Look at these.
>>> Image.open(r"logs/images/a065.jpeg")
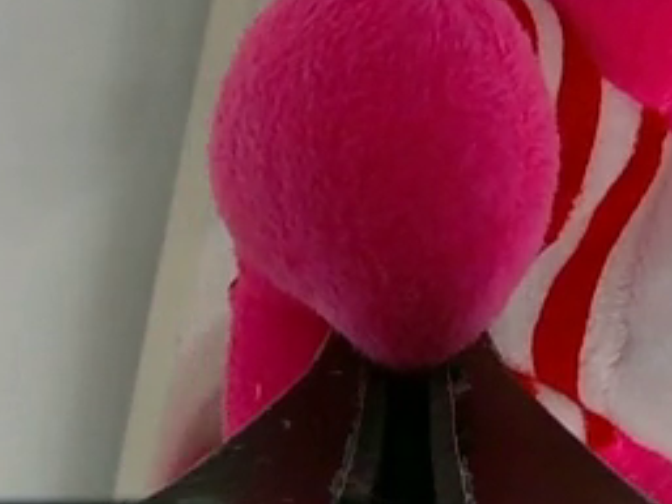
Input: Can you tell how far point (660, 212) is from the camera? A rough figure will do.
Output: 0.14 meters
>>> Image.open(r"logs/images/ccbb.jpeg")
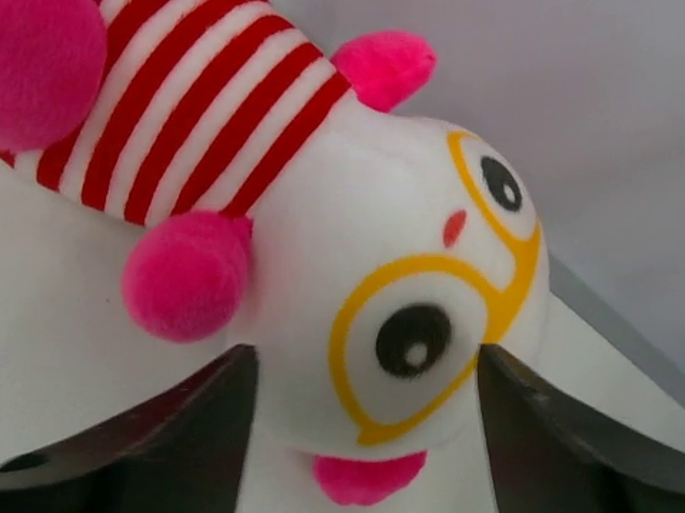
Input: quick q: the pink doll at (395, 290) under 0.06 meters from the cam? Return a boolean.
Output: false
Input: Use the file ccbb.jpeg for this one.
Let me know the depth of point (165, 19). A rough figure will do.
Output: 0.14 meters
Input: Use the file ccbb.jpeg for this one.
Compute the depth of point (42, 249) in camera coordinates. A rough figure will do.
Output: 0.17 meters
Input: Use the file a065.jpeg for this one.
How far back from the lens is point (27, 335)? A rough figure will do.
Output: 0.34 meters
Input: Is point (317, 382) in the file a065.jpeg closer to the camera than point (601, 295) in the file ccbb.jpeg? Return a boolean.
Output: true
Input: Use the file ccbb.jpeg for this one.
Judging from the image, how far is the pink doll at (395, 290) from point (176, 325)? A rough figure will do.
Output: 0.05 meters
